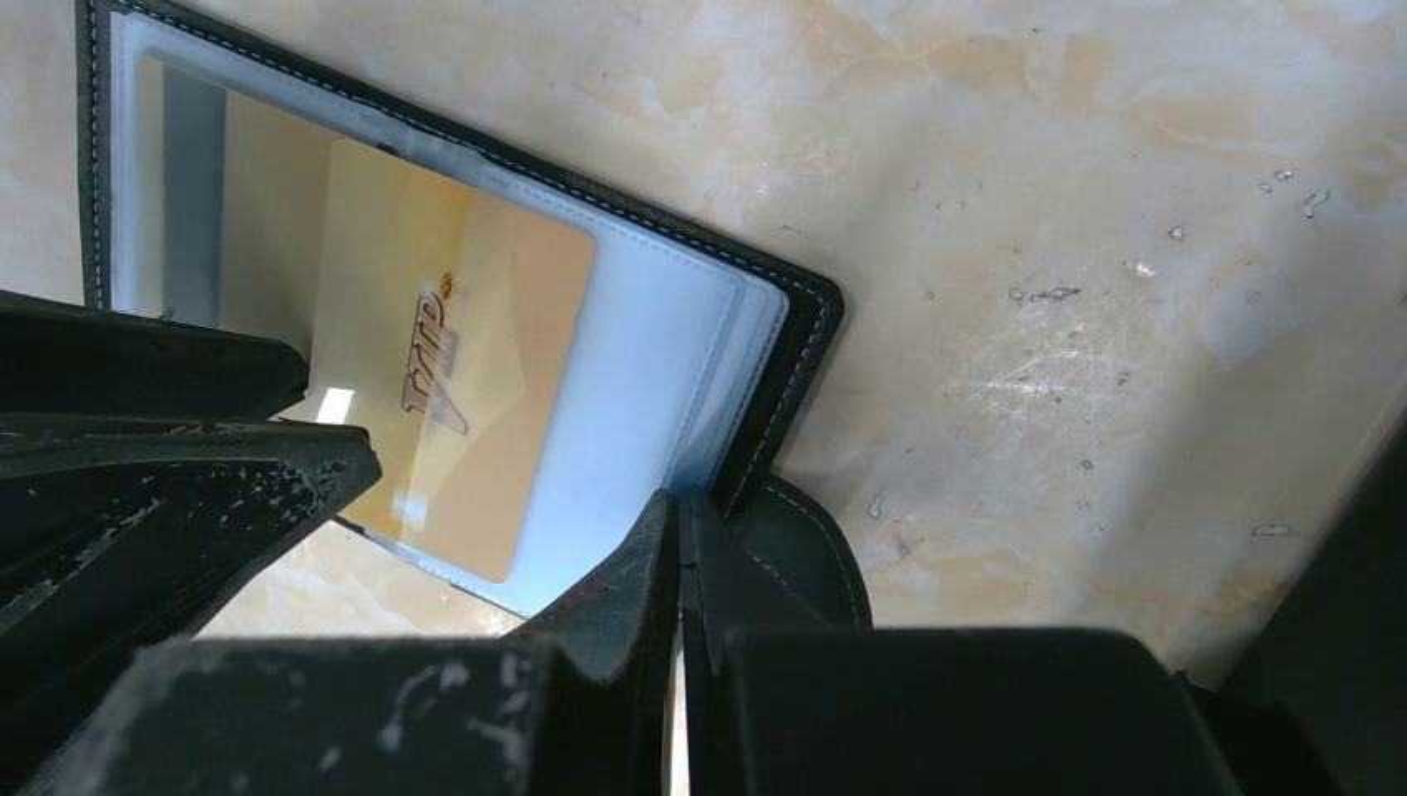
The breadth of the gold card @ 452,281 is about 5.5 cm.
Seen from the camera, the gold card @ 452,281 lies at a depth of 14.3 cm.
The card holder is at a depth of 13.5 cm.
